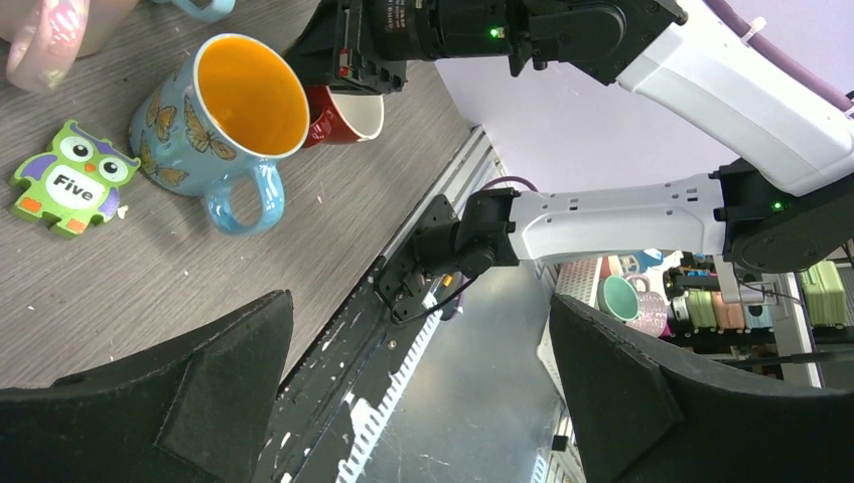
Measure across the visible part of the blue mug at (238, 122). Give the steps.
Physical size ~ 12.8 cm
Edges: (186, 194), (284, 61)
Apparent size = sqrt((284 - 186)**2 + (194 - 61)**2) = 165 px
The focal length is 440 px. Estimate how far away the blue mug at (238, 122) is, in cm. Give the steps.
Distance = focal length * physical size / apparent size = 440 * 12.8 / 165 = 34.1 cm
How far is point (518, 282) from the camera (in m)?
0.790
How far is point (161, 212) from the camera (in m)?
0.339
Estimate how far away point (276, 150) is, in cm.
31.7
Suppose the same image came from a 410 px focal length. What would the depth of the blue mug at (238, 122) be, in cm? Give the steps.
Distance = focal length * physical size / apparent size = 410 * 12.8 / 165 = 31.8 cm
